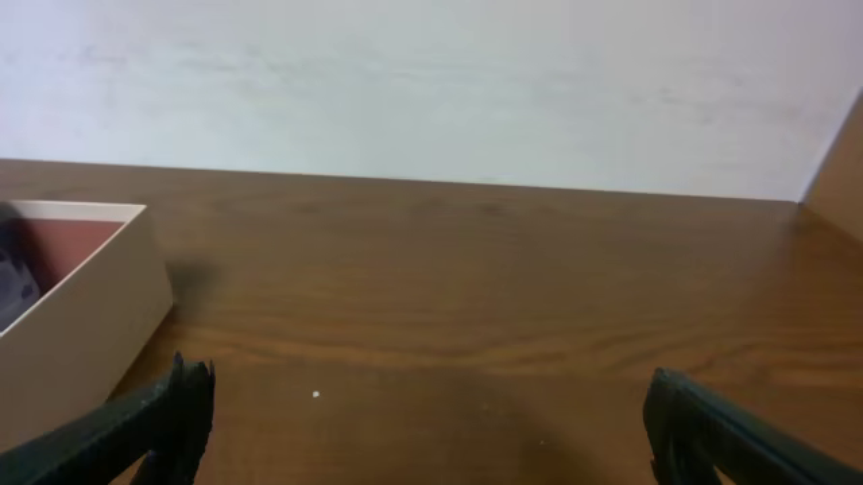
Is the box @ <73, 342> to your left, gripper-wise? Yes.
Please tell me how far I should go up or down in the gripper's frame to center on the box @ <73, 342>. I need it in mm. down: 85
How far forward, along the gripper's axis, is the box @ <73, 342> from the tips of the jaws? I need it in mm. 128
